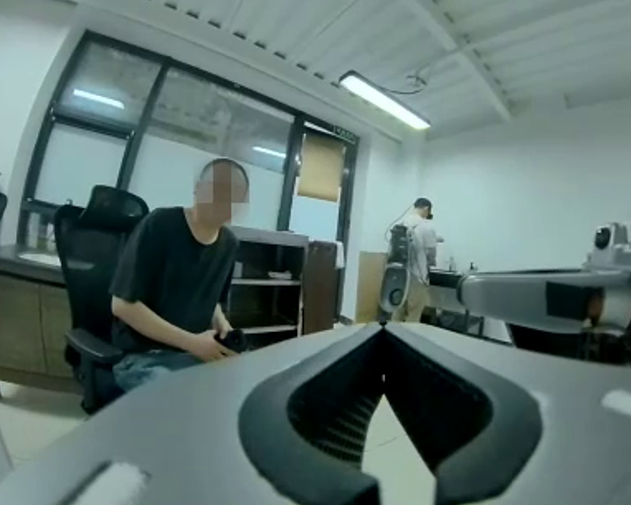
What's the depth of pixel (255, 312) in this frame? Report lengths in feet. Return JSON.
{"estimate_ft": 6.5}
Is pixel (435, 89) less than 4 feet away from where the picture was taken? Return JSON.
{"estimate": false}
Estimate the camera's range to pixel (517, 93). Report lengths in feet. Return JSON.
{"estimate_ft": 5.9}
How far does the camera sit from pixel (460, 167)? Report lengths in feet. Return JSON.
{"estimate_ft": 8.8}
